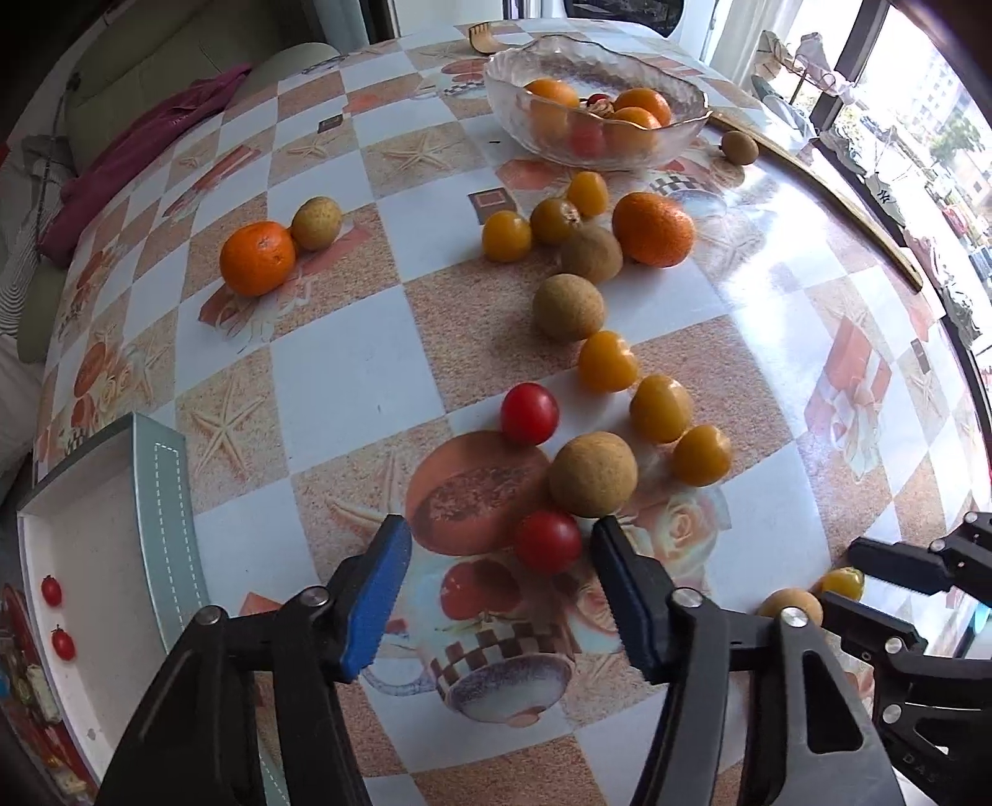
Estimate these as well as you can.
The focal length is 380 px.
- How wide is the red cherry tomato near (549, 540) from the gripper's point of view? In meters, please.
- 0.021 m
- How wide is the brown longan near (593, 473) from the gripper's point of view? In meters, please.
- 0.029 m
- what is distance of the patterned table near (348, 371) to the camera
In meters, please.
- 0.144 m
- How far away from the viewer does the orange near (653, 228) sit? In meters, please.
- 0.129 m
